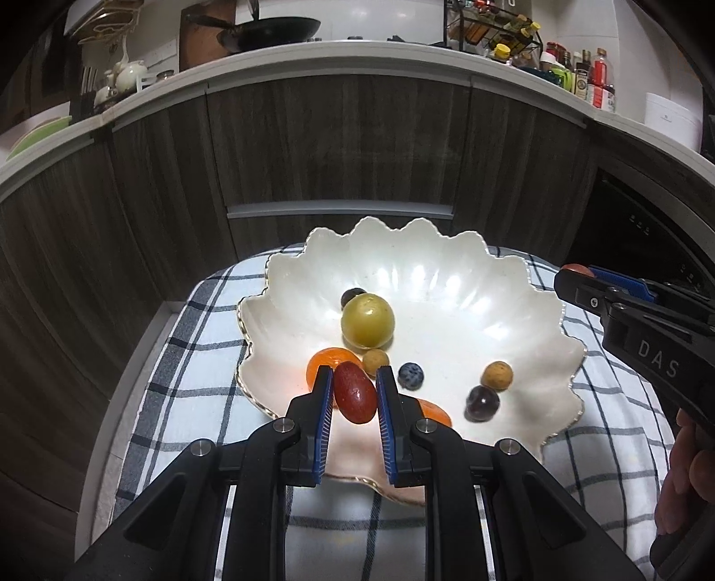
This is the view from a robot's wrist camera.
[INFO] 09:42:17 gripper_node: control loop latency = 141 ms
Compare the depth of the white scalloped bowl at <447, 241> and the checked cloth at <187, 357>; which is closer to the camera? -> the checked cloth
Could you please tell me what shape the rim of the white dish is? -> Wavy and scalloped
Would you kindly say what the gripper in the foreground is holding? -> A reddish-brown oval fruit
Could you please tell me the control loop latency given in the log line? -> 141 ms
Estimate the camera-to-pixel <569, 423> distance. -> about 124 mm
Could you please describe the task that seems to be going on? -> Hand-held grippers are being used to move small fruits into or out of a dish.
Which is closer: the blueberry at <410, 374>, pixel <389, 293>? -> the blueberry at <410, 374>
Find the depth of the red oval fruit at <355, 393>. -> about 108 mm
